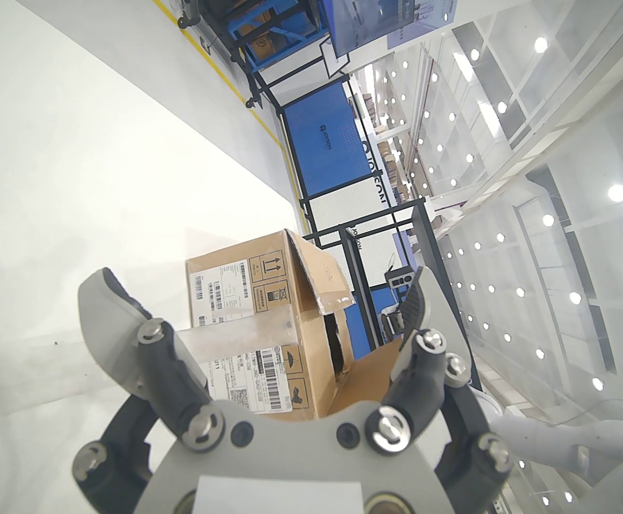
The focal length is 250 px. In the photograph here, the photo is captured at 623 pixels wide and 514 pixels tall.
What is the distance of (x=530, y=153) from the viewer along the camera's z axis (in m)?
3.883

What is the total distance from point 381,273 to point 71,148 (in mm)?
3180

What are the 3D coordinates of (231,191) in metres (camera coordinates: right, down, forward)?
(-0.176, -0.144, 0.539)

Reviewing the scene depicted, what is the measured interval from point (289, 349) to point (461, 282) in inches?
269.40

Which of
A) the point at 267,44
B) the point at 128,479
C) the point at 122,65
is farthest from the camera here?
the point at 267,44

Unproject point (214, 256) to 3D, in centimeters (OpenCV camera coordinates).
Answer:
(-13.1, -0.1, 32.8)

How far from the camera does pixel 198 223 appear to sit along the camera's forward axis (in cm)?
40.2

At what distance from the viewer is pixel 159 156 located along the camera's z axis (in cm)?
35.4

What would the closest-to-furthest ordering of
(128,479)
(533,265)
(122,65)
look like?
(128,479)
(122,65)
(533,265)

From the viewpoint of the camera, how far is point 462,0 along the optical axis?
2739mm

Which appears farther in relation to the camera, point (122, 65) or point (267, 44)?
point (267, 44)

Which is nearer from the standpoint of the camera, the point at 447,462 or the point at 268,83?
the point at 447,462

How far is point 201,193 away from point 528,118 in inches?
202.12

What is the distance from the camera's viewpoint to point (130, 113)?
1.049 feet

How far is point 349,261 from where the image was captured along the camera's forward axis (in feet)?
3.612

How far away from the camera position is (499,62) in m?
3.506

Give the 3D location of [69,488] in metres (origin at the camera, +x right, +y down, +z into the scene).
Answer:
(-0.188, 0.181, 0.157)

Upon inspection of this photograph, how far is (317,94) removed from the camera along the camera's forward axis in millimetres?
3552

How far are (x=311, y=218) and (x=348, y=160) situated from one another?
923mm

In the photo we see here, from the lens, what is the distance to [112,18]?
1.103 metres

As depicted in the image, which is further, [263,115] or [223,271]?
[263,115]

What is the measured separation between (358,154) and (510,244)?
367.7cm

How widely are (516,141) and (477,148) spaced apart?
2.000ft
